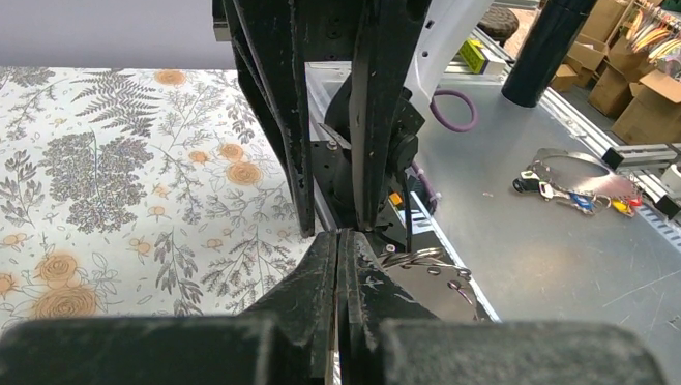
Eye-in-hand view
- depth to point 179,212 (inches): 17.6
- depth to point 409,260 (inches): 17.7
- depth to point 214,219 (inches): 17.7
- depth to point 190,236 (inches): 16.9
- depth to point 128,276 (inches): 15.1
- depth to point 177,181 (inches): 18.8
